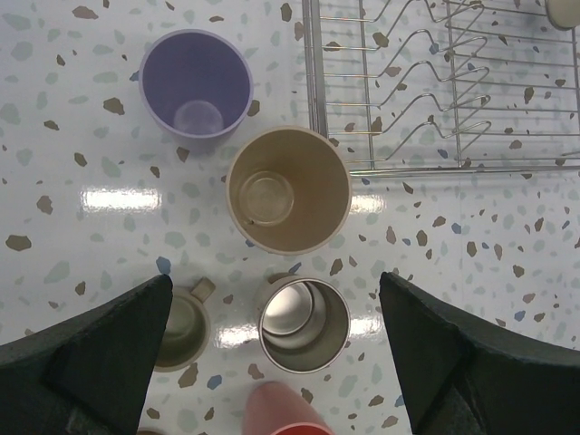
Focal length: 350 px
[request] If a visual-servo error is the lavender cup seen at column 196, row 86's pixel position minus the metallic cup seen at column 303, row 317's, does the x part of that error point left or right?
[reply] Left.
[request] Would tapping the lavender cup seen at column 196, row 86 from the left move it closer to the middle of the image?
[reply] Yes.
